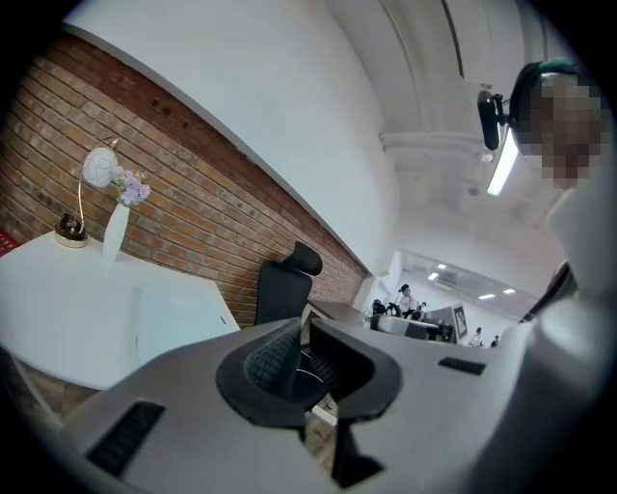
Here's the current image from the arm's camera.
distance camera to the point at (335, 373) (centimeters): 7.6
the point at (193, 150) vs the point at (342, 253) nearer: point at (193, 150)
nearest to cam (the point at (346, 308)|the point at (229, 264)): point at (229, 264)
the point at (370, 344)/the point at (420, 213) closer to camera: point at (370, 344)
the point at (420, 213) to the point at (335, 373) straight line (centimeters): 353.2
real distance the point at (346, 308) to the point at (370, 344) (centimeters): 211.5
